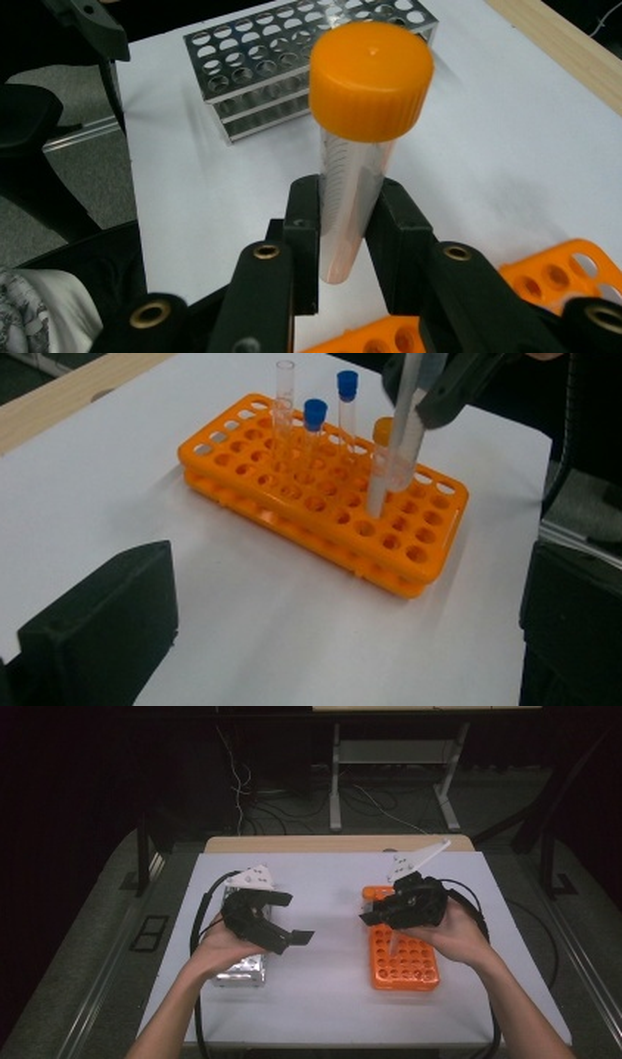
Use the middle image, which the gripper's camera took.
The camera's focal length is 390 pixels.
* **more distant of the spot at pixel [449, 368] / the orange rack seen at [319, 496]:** the orange rack seen at [319, 496]
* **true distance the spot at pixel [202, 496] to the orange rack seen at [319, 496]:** 0.12 m
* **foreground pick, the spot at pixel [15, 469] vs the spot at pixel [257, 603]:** the spot at pixel [257, 603]
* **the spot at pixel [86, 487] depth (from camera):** 0.36 m
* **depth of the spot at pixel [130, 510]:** 0.35 m
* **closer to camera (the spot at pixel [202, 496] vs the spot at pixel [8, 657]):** the spot at pixel [8, 657]
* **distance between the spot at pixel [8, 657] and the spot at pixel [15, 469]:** 0.19 m
